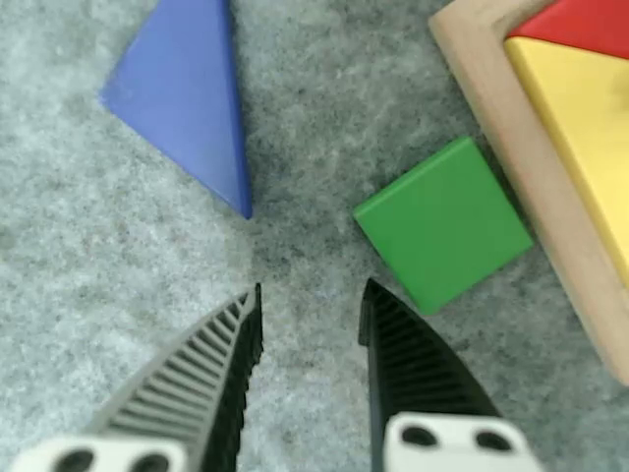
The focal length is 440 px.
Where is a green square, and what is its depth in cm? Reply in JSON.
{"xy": [441, 224], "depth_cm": 11.9}
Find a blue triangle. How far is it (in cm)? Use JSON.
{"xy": [187, 97], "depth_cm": 11.1}
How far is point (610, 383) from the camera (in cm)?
14.5
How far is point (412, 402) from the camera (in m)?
0.08
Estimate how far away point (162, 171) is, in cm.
12.5
